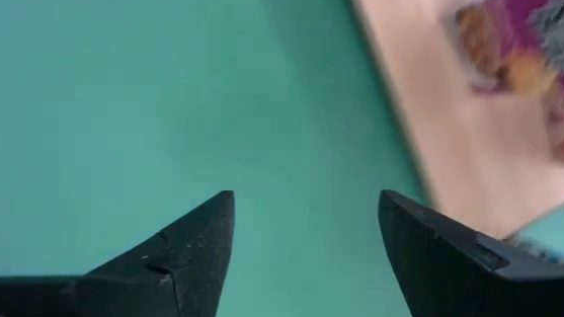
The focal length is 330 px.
Query: Compute the depth of the point at [500, 202] in camera coordinates. Report lengths in metres. A rough figure will do.
Result: 0.29
Query: Compute the depth of the point at [457, 154] in camera coordinates. Report lengths in metres. A rough figure will do.
Result: 0.28
Query: Compute the depth of the point at [411, 298] in camera coordinates. Report lengths in metres. A rough figure will do.
Result: 0.09
Query: Compute the depth of the point at [207, 45] in camera coordinates. Report lengths in metres. A rough figure will do.
Result: 0.27
Query: Compute the depth of the point at [471, 192] in camera coordinates. Report lengths in metres. A rough figure will do.
Result: 0.29
Query: Compute the depth of the point at [315, 115] in camera coordinates. Report lengths in metres. A rough figure will do.
Result: 0.30
Query: Find the depth of the point at [30, 243]. Report lengths in metres. A rough figure will do.
Result: 0.27
Query: Tell me the distance between the point at [30, 243] and the point at [500, 202]. Report lengths in metres. A rough figure will do.
Result: 0.40
